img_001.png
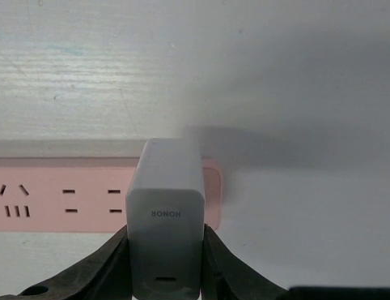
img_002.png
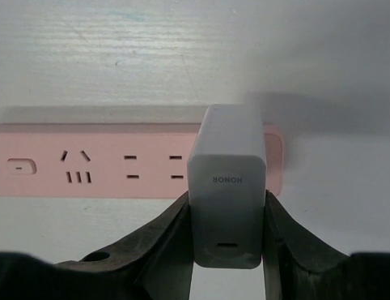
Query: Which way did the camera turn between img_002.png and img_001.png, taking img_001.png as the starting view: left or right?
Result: Left.
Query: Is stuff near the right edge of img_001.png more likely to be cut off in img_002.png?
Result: Yes.
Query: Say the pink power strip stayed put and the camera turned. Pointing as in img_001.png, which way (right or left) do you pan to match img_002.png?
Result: Left.
